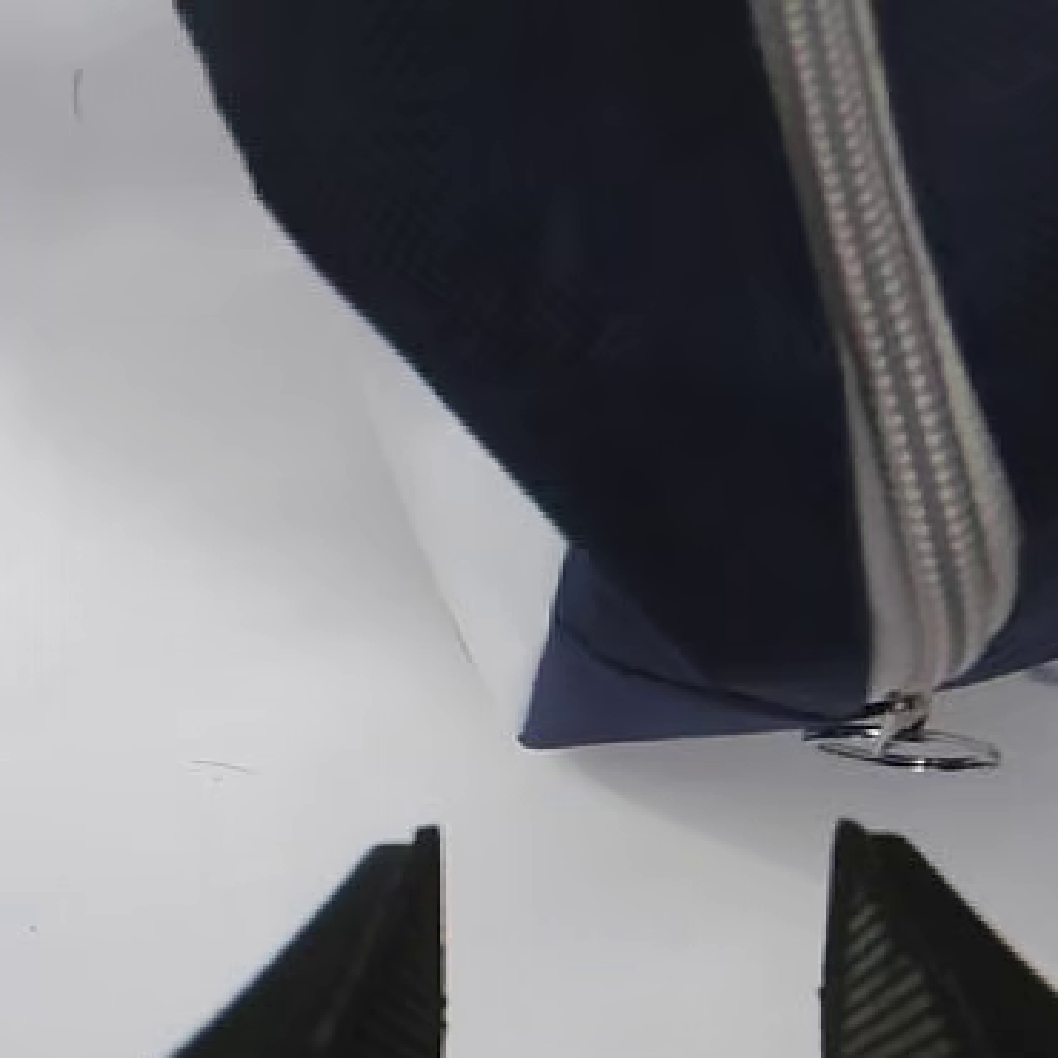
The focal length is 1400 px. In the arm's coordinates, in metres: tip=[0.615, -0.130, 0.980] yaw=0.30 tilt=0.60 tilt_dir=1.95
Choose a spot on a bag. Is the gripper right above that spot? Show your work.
Bag: at (862, 284)
Going straight down, the gripper lands at: (662, 895)
Offset right in the image ≈ 0.021 m
Offset up in the image ≈ 0.054 m
Image right, in the arm's axes = (cos(yaw), sin(yaw)) = (cos(0.30), sin(0.30)) = (0.955, 0.296)
Image up, in the arm's axes = (-sin(yaw), cos(yaw)) = (-0.296, 0.955)
Move = offset right × image right + offset up × image up = 0.021 × (0.955, 0.296) + 0.054 × (-0.296, 0.955) = (0.004, 0.058) m
Target = tip + move = (0.615, -0.130) + (0.004, 0.058) = (0.619, -0.072) m
Distance to move = √(0.004² + 0.058²) = 0.058 m
Lined up (within 0.02 m)? 0.058 ≥ 0.02, so no
